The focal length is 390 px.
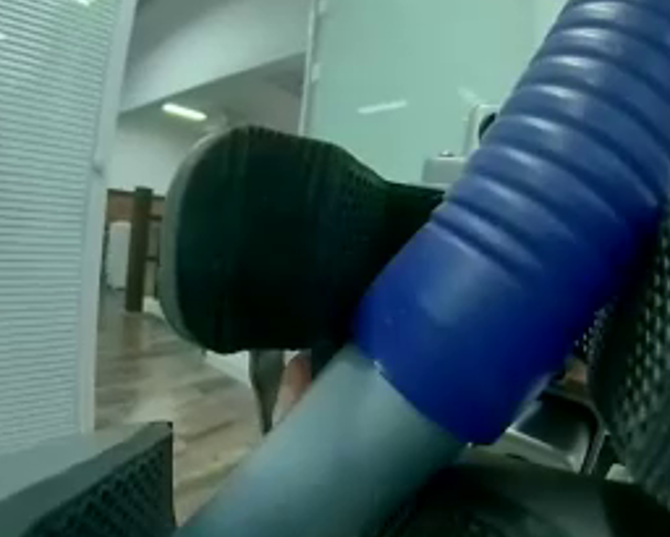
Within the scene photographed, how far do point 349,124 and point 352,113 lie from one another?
4.9cm

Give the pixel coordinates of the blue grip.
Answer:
(590, 111)

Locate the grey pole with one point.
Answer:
(291, 480)

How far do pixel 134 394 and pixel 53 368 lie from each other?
52.72 inches

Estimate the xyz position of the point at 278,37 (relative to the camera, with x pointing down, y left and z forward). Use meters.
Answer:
(-1.441, 0.314, 2.210)

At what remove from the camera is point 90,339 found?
110.5 cm

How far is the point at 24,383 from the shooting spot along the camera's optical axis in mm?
948

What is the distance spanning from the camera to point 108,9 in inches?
37.15

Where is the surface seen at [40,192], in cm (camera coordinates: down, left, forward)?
(-20.7, 82.6, 90.9)

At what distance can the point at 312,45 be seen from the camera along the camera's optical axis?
1784mm

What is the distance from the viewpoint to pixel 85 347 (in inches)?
43.11

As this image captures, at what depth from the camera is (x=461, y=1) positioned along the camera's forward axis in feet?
4.536

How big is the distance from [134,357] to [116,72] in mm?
2357

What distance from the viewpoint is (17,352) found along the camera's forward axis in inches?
36.15

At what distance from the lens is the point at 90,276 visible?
1.073 meters

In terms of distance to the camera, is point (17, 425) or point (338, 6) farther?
point (338, 6)

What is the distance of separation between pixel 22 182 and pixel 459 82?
5.087ft
